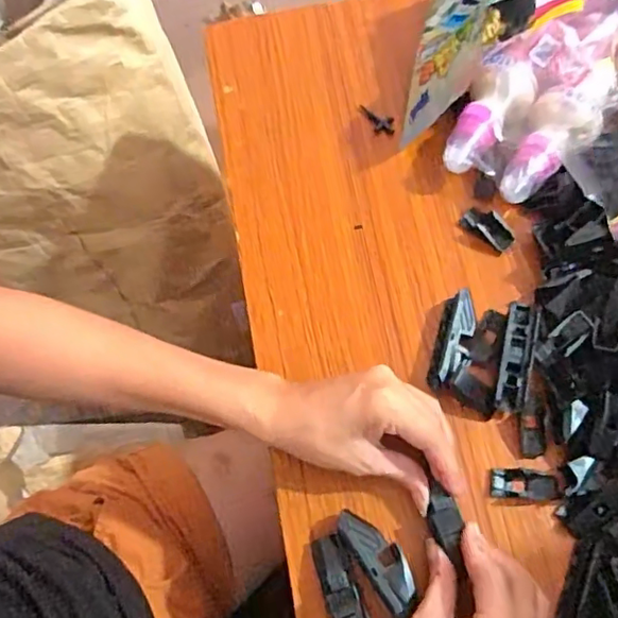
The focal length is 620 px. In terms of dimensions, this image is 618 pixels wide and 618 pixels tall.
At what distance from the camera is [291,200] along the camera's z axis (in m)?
0.486

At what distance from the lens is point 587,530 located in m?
0.357

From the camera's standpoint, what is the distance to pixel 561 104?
17.08 inches

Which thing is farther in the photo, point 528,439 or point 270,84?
point 270,84

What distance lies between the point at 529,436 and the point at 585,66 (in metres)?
0.261

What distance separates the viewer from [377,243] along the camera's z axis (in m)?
0.462

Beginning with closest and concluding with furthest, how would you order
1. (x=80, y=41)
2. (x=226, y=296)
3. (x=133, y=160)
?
(x=80, y=41) < (x=133, y=160) < (x=226, y=296)

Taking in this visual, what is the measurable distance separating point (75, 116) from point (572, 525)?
59.1 cm

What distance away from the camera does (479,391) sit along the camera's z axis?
0.403 meters

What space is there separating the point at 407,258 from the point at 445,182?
6.9 centimetres

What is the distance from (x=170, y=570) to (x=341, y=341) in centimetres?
23.2

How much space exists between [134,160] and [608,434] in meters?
0.561

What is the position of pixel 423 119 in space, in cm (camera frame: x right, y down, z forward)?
(8.5, -13.9, 46.3)

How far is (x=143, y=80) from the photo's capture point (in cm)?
67.5

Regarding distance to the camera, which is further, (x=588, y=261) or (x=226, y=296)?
(x=226, y=296)

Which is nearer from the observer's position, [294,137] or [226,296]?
[294,137]

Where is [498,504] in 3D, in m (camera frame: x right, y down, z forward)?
(0.121, 0.125, 0.376)

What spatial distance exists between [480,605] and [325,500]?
0.395 ft

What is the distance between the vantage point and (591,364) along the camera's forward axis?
379 millimetres

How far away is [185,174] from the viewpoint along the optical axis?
2.499 ft

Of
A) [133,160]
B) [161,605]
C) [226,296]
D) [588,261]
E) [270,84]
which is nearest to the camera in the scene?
[588,261]

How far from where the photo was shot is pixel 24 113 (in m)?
0.649

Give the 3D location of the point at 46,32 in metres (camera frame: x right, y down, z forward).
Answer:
(-0.238, -0.251, 0.612)
